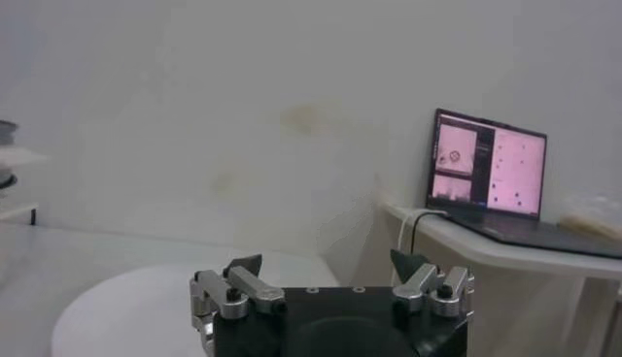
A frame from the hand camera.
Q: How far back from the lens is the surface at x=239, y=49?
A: Roughly 27in.
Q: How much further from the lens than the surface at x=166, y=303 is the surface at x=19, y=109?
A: Roughly 7in.
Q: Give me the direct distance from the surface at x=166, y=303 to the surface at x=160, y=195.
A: I'd say 12in.
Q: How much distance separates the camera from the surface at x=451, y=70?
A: That's 33in.
